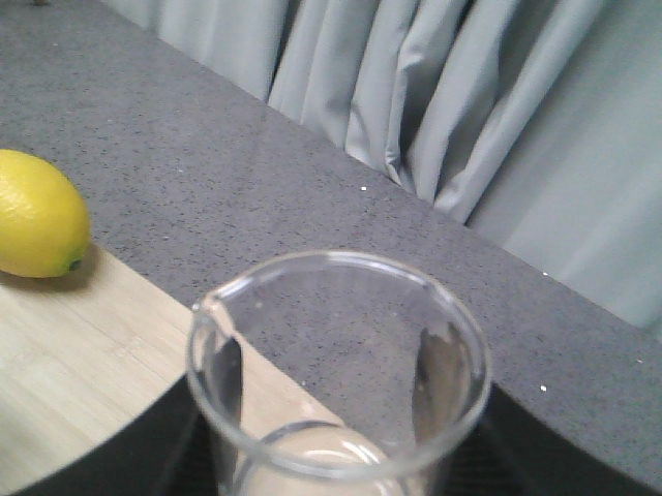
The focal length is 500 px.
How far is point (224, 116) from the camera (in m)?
0.579
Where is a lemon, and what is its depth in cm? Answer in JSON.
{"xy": [44, 221], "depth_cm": 28.1}
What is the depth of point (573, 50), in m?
0.450
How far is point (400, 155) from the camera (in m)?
0.579
